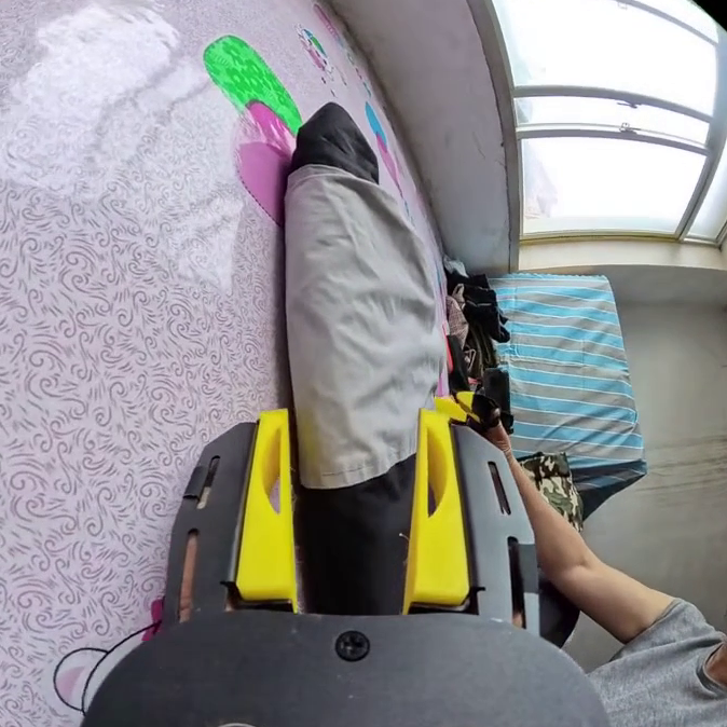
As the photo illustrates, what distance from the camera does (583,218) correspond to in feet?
6.289

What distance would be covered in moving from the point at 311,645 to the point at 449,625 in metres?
0.027

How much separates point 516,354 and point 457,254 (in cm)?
82.3

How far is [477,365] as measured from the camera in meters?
1.534

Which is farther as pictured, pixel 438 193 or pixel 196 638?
pixel 438 193

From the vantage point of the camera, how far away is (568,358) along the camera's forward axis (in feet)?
5.707

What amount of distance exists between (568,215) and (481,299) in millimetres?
1283

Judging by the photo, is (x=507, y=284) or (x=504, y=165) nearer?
(x=504, y=165)

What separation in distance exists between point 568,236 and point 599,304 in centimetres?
65.5

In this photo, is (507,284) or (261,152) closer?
(261,152)

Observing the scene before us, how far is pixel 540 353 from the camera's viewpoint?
1.821 meters

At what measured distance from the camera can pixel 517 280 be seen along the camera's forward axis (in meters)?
2.138

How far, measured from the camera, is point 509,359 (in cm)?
188.2

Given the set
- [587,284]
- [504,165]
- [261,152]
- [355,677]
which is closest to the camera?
[355,677]

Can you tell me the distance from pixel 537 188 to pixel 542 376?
131.7 cm

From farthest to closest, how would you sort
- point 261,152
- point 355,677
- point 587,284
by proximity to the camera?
point 587,284 → point 261,152 → point 355,677

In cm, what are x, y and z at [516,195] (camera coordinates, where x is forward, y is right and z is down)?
(155.8, 89.2, -101.5)

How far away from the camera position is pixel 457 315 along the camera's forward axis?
1.570m

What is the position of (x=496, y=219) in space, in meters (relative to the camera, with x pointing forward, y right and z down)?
(1.768, 0.845, -0.941)

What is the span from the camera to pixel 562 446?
155.2 cm

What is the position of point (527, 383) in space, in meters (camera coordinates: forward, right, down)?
(1.778, 1.040, 0.093)

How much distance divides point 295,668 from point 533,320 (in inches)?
89.20

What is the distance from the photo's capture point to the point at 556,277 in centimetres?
200.1
